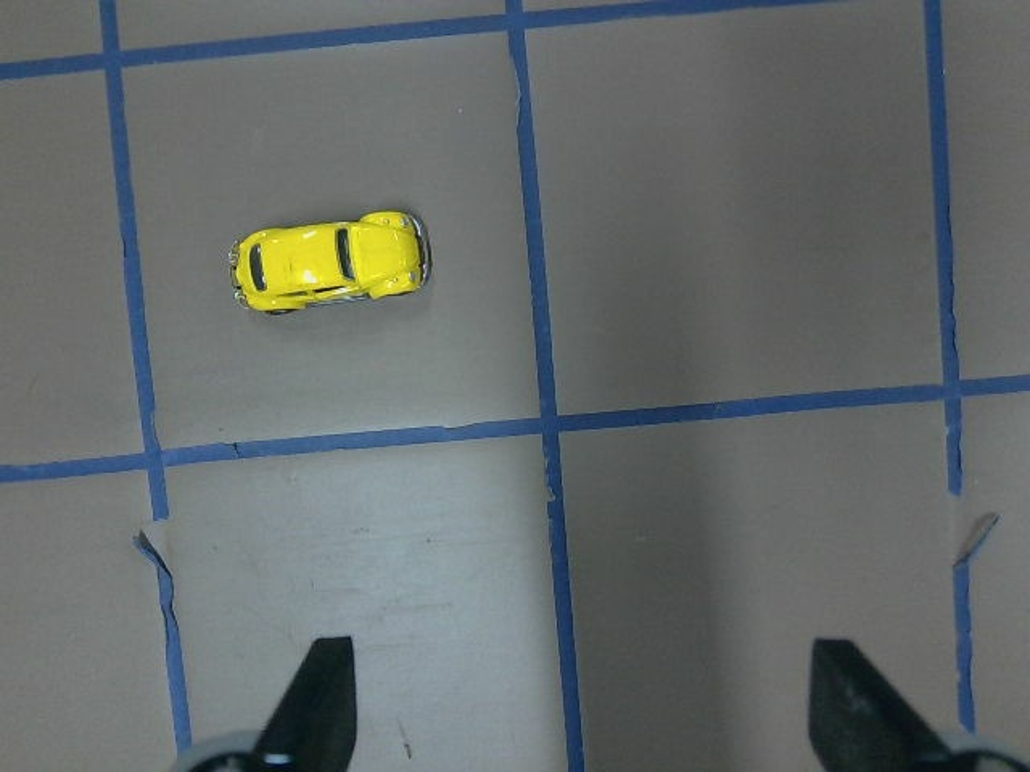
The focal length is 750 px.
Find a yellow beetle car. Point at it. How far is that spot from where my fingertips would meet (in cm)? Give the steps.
Where the fingertips would meet: pixel (577, 656), depth: about 16.0 cm
Yellow beetle car: pixel (284, 269), depth: about 41.5 cm
Ahead = object depth - fingertip depth = 41.5 - 16.0 = 25.5 cm
Right of the fingertips: about -14.3 cm
Down from the fingertips: about -12.4 cm
Distance = sqrt(ahead^2 + right^2 + down^2) = sqrt(25.5^2 + (-14.3)^2 + (-12.4)^2) = 31.8 cm
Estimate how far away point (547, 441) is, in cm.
45.2
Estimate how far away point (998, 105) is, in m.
0.44
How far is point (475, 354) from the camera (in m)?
0.45
